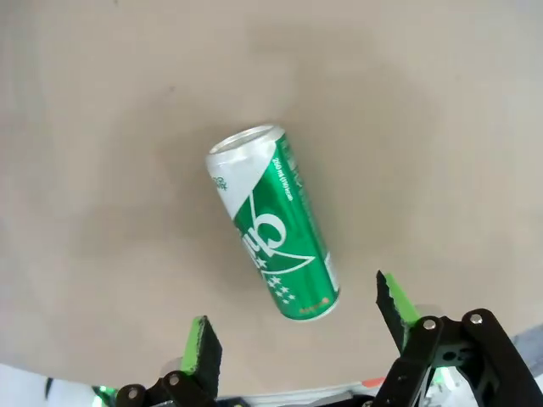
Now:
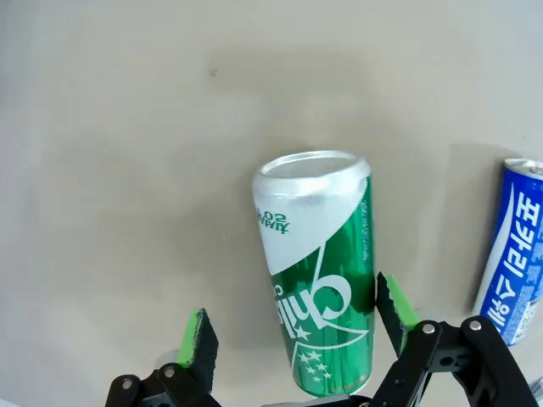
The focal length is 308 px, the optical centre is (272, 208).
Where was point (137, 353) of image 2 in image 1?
[162, 300]
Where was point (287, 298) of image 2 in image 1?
[243, 236]
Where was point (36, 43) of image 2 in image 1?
[56, 82]
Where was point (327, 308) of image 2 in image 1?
[269, 239]
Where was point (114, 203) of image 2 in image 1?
[131, 184]
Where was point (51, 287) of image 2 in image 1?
[93, 255]
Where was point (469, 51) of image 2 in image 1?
[390, 18]
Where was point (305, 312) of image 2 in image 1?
[257, 245]
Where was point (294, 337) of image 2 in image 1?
[259, 266]
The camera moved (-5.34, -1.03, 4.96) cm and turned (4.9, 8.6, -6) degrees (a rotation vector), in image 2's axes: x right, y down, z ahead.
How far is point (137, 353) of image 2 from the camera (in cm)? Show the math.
In image 1: (162, 300)
Lens distortion: too large to triangulate
Depth by eye ~ 19.4 cm
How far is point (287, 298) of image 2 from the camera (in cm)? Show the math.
In image 1: (243, 236)
Lens distortion: small
Corrected for the turn = (243, 236) rotated by (-4.9, -8.6, 6) degrees = (190, 258)
Shift in x = 190 - 287 = -97 px
Pixels from centre = 190 - 272 = -82 px
Depth = (focal length * move right - pixels from centre * move ahead) / shift = (308 * (-5.34) - (-82) * 4.96) / (-97) = (-1644.72 - (-406.72)) / (-97) = -1238 / (-97) = 12.8 cm
